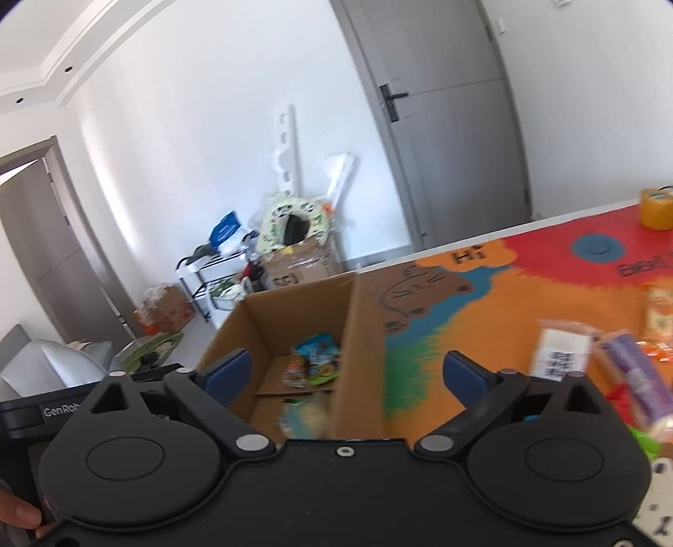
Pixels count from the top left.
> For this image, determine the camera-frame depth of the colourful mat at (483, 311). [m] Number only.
0.36
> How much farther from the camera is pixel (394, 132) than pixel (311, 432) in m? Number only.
1.43
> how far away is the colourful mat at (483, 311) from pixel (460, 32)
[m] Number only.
1.83
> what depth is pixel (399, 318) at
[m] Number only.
0.41
